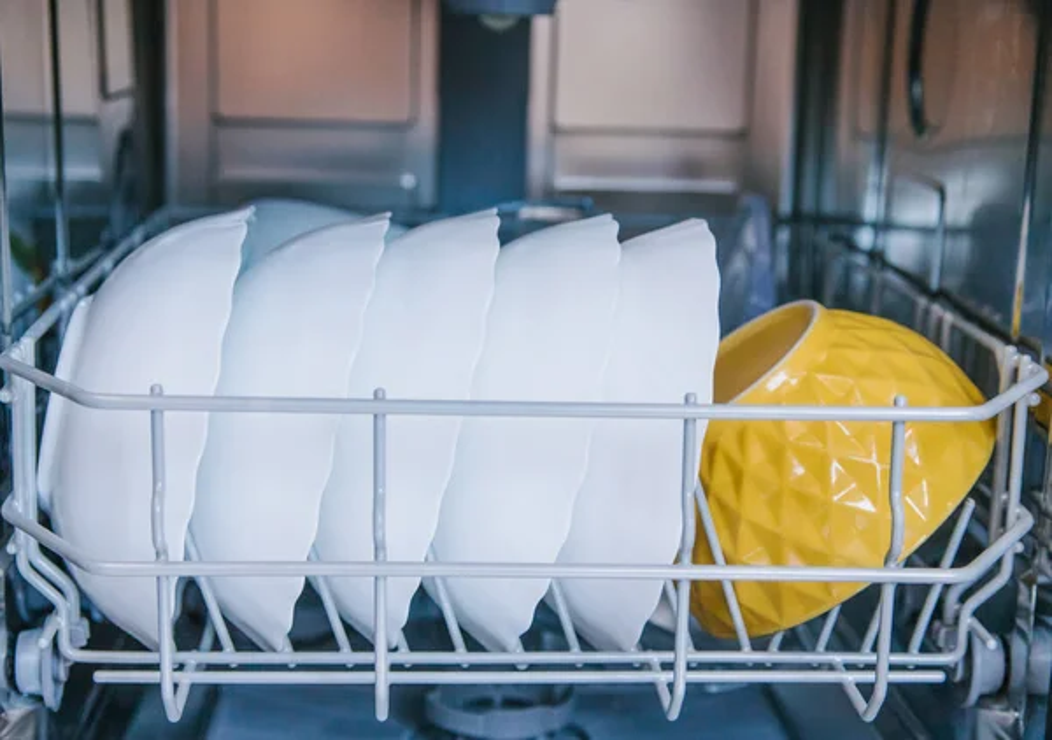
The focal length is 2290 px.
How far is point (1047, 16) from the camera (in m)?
0.943
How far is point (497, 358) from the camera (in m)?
0.900
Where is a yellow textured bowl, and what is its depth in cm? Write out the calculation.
Pixel: (826, 456)
Edge pixels: (721, 635), (900, 327)
Size in pixels = sqrt((900 - 721)^2 + (635 - 327)^2) = 356 px
True size ≈ 14.5 cm
Distance = focal length * true size / size in pixels = 2290 * 14.5 / 356 = 93.3 cm
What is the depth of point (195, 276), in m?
0.894
